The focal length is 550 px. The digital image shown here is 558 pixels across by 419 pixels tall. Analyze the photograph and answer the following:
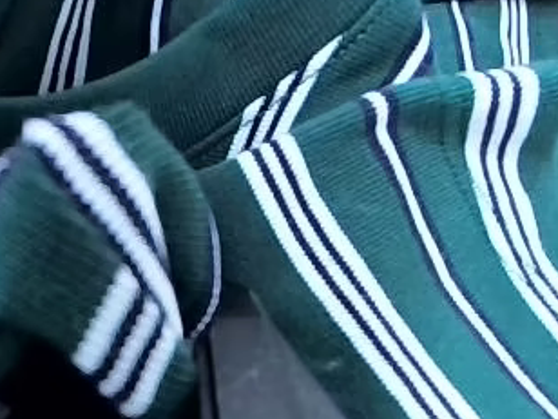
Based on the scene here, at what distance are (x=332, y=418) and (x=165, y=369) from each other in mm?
19

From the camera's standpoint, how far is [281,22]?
115 mm

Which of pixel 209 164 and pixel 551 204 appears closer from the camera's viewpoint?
pixel 209 164

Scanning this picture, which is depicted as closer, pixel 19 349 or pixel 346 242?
pixel 19 349

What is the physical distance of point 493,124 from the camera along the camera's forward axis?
0.126 m

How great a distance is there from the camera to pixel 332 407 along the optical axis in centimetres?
6.3

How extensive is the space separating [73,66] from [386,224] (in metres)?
0.068

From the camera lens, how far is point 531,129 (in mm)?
133

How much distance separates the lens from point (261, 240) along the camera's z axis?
9.5 centimetres

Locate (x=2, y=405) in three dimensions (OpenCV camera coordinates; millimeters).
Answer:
(-31, 22, 58)

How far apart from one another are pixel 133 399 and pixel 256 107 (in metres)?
0.067

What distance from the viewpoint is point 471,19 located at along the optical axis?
0.157m

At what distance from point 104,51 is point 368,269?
6.8 cm

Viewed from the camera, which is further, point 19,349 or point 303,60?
point 303,60

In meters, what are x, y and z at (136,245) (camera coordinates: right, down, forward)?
(-0.016, 0.004, 0.059)

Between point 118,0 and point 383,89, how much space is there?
58 mm

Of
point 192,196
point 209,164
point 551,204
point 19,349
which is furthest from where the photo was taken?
point 551,204

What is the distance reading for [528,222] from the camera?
127mm

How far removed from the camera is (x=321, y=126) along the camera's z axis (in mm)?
107

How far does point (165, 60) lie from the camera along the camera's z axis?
104 millimetres

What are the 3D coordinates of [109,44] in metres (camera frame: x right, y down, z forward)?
(-0.035, -0.034, 0.111)

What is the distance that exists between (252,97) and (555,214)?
0.073 metres

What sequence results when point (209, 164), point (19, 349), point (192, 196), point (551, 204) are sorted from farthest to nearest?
point (551, 204)
point (209, 164)
point (192, 196)
point (19, 349)
